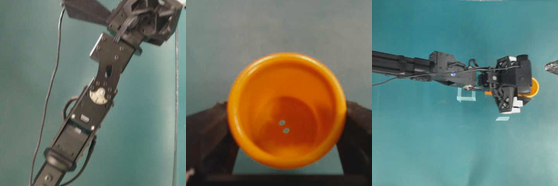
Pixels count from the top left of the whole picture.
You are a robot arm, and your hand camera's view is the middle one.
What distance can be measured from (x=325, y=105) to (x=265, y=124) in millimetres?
41

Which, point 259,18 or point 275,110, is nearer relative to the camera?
point 275,110

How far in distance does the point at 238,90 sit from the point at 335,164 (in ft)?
0.378

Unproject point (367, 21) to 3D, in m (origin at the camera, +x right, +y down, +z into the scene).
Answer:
(0.091, -0.074, 0.251)

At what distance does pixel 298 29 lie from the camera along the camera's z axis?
0.250 metres

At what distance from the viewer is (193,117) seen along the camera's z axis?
3.91 inches

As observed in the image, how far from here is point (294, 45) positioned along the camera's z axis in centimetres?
24.2

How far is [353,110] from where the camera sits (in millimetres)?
111

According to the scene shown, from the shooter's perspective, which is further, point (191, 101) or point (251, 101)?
point (191, 101)

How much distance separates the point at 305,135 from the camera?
152 mm

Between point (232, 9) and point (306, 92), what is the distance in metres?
0.161

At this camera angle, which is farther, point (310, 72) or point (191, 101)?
point (191, 101)

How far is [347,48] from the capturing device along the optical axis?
23.8 centimetres

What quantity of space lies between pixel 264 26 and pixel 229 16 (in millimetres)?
39

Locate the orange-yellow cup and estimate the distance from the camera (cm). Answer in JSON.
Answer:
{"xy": [286, 110], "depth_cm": 15.6}

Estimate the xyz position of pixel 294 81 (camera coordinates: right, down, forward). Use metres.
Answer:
(0.009, -0.007, 0.141)

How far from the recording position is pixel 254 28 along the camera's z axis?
0.826ft

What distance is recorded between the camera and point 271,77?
136mm
